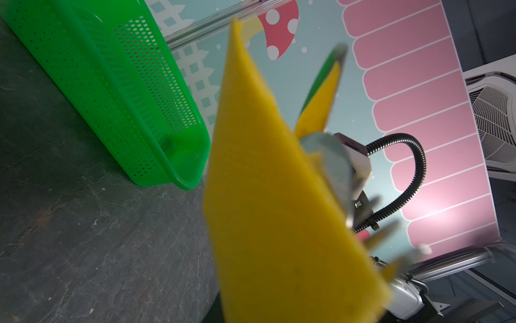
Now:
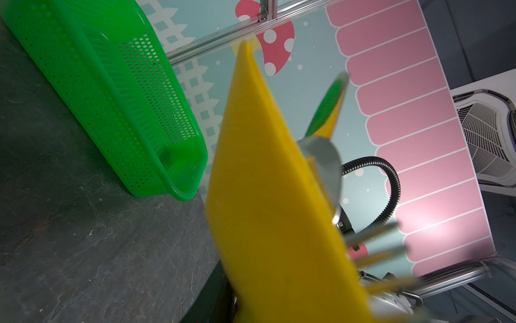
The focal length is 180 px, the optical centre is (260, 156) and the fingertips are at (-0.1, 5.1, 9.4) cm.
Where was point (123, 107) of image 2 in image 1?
[120, 93]
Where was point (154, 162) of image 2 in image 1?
[155, 150]
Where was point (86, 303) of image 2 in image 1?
[94, 290]
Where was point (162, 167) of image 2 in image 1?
[164, 155]
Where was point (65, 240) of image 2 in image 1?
[70, 230]
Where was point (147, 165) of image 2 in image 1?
[149, 154]
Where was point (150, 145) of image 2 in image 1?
[151, 133]
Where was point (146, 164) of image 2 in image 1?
[148, 152]
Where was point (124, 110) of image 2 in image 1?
[122, 96]
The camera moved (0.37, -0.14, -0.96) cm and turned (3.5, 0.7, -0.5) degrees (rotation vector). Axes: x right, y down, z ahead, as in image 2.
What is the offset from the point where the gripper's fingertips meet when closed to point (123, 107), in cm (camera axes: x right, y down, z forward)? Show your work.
In image 1: (120, 93)
Lens distortion: small
Corrected for the turn = (120, 93) rotated by (-3.5, -0.7, 0.5) degrees = (120, 103)
Disparity in y = 103 - 107 = -4 px, too small to triangulate
Depth by eye ~ 24.2 cm
Right of the camera ~ -18.6 cm
Down from the camera ~ -6.1 cm
From the fingertips = (right, down, depth) - fingertips = (-18.6, -6.1, 24.2) - (-0.1, 5.1, 9.4) = (-18.5, -11.2, 14.8) cm
If I closed now, would that point be between the fingertips? no
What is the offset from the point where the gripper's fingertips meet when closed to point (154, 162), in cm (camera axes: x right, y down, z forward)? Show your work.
In image 1: (155, 150)
Lens distortion: small
Corrected for the turn = (155, 150) rotated by (-3.5, -0.7, 0.5) degrees = (152, 160)
Disparity in x = 152 - 154 = -2 px, too small to triangulate
Depth by eye ~ 27.4 cm
Right of the camera ~ -16.3 cm
Down from the camera ~ 0.8 cm
From the fingertips = (right, down, depth) - fingertips = (-16.3, 0.8, 27.4) - (-0.1, 5.1, 9.4) = (-16.2, -4.3, 18.0) cm
If I closed now, would that point be between the fingertips? no
